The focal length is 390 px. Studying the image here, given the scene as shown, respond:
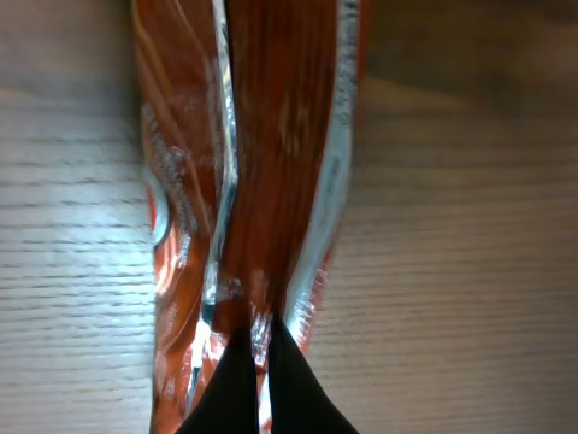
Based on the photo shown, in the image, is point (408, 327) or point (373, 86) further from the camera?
point (408, 327)

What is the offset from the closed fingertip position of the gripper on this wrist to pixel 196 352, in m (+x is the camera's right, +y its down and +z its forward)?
(-0.014, 0.000, 0.002)

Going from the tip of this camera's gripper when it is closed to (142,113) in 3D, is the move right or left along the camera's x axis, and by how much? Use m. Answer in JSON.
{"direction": "left", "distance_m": 0.023}

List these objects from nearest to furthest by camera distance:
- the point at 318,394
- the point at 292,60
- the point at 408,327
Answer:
the point at 318,394, the point at 292,60, the point at 408,327

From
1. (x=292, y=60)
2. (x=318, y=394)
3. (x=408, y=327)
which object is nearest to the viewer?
(x=318, y=394)

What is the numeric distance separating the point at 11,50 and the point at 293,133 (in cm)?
6.1

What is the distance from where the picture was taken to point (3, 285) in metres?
0.097

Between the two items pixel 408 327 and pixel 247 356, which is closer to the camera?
pixel 247 356

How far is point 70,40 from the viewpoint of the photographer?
0.248 ft

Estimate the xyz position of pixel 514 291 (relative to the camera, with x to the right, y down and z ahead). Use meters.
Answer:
(0.072, 0.024, 0.133)

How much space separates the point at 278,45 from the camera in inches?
3.18

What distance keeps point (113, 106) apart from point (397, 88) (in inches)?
2.58

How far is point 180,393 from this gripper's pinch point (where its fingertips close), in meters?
0.025

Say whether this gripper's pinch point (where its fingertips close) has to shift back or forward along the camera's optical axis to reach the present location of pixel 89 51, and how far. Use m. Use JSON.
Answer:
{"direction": "back", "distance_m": 0.017}

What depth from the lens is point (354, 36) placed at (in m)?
0.086

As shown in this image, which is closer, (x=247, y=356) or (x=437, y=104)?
(x=247, y=356)

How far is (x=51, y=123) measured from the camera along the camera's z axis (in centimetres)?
8.2

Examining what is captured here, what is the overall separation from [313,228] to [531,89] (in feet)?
0.207

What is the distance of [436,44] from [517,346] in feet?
0.368

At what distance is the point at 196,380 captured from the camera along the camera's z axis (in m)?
0.098

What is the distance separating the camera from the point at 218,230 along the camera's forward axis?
0.091m

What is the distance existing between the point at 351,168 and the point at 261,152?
0.084 ft

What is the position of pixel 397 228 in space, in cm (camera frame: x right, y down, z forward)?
(3.0, 0.3, 11.3)

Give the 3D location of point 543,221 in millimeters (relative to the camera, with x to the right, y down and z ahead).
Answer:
(74, 1, 122)

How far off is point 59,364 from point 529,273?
14.9cm

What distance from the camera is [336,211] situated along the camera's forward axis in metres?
0.104

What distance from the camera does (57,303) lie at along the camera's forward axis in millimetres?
103
